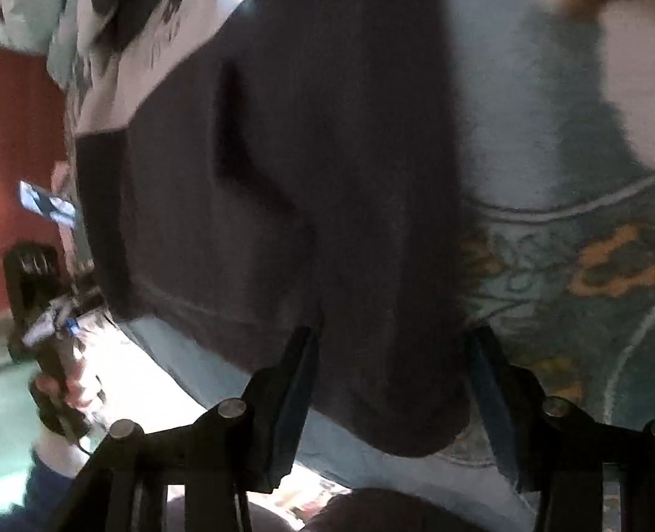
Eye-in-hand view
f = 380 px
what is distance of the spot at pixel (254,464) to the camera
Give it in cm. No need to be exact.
~7 cm
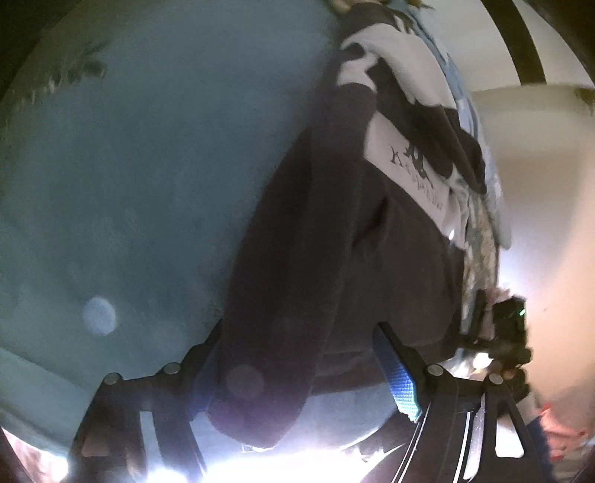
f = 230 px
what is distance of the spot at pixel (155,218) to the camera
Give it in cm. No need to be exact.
~12 cm
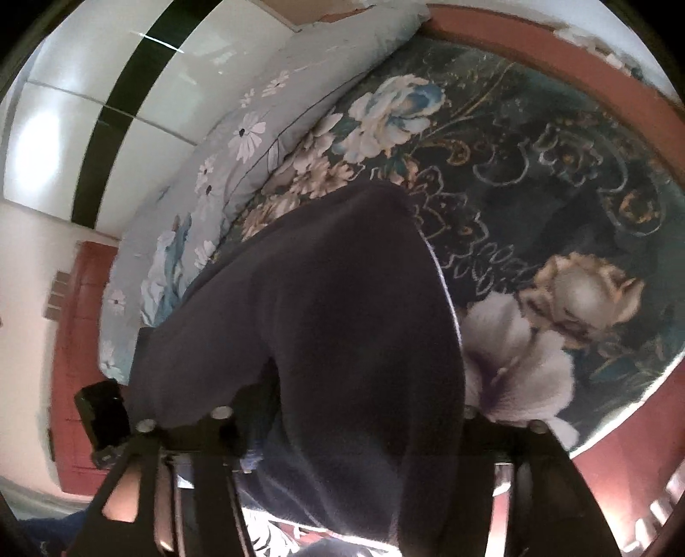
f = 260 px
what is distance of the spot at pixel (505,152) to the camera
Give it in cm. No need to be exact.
~21 cm
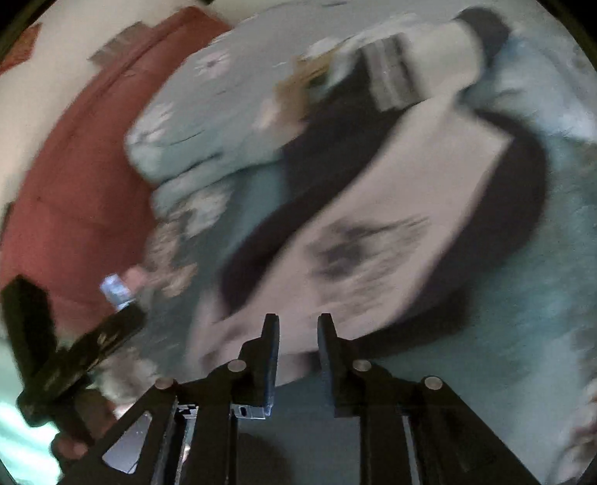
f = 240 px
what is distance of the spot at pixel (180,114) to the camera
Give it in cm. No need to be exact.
~54 cm
